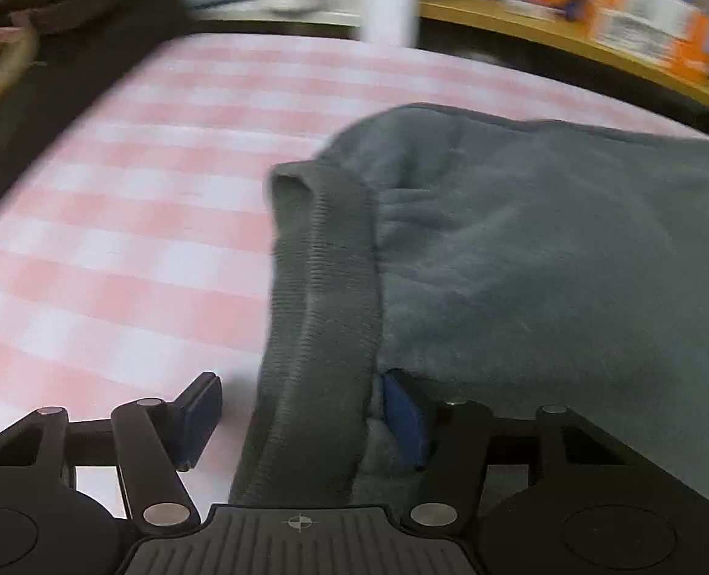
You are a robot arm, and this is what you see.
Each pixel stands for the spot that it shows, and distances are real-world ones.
> Measure how far point 268,549 and point 507,111 are from each other.
about 33.6 centimeters
> Which is the more distant of point 404,343 and point 236,41?
point 236,41
> What depth would a depth sensor at the camera report for point 33,356?
about 16.2 centimeters
> Would you say point 480,333 or point 268,549 is farther from the camera?
point 480,333
> which is nearer, point 11,301 or point 507,111
point 11,301
